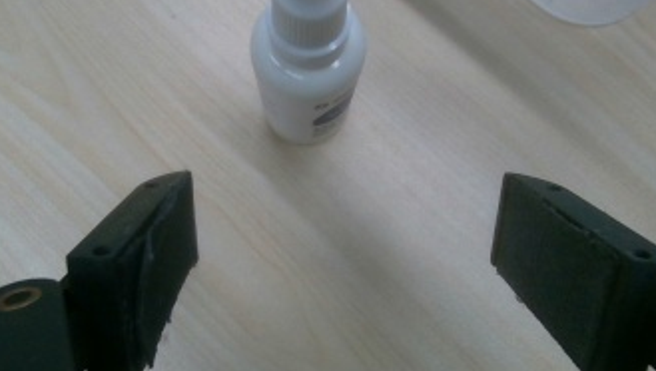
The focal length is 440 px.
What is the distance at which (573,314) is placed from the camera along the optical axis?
0.08m

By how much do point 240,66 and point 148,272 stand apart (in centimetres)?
10.7

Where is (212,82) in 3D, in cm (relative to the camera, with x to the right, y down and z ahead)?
(-4.4, -3.9, 16.0)

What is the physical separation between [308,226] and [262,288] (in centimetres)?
2.7

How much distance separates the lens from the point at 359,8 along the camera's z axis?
0.17m

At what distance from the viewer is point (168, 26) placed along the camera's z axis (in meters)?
0.16

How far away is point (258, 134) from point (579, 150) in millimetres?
120

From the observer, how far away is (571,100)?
0.17 metres

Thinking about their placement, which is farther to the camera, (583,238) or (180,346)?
(180,346)

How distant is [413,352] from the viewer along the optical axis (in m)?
0.15

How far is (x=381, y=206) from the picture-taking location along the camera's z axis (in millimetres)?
158

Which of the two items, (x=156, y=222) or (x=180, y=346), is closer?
(x=156, y=222)

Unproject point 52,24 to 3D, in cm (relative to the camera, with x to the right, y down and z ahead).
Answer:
(-10.7, -6.2, 15.9)

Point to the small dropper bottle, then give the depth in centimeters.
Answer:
(308, 52), 10.1 centimeters

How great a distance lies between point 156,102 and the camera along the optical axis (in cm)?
15.7

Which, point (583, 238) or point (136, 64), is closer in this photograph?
point (583, 238)

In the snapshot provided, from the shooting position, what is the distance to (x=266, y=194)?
15.5 cm
